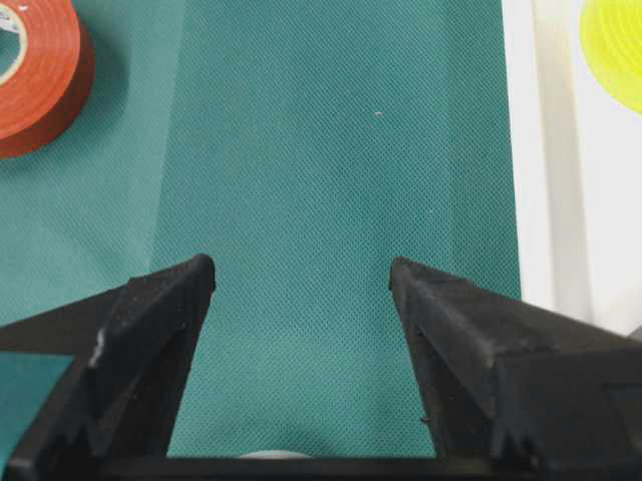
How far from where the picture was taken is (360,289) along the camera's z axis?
0.808ft

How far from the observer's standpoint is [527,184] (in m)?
0.209

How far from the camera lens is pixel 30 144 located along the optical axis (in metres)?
0.245

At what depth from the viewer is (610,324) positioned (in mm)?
246

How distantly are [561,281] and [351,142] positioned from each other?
0.315 ft

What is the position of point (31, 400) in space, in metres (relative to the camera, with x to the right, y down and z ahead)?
(-0.034, 0.018, 0.078)

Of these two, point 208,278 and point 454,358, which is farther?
point 208,278

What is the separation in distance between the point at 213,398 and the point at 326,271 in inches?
2.47

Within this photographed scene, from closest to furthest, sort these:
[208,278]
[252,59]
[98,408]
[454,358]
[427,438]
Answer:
[98,408]
[454,358]
[208,278]
[427,438]
[252,59]

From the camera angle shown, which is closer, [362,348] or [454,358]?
[454,358]

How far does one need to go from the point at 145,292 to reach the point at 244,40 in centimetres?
17.0

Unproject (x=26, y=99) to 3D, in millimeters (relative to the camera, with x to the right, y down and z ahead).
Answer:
(-104, -54, 234)

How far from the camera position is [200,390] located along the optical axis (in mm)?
238

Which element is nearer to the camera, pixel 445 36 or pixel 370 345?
pixel 370 345

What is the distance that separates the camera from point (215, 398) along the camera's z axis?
9.35 inches

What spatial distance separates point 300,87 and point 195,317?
0.144m

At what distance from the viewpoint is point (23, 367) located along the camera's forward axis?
0.083 m

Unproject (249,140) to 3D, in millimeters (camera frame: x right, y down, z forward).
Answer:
(-26, -43, 255)

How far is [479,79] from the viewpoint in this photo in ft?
0.858

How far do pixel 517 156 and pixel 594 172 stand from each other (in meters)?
0.061

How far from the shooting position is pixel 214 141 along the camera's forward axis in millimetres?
254

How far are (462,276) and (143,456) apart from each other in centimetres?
16.2

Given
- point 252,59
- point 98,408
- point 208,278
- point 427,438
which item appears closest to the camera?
point 98,408
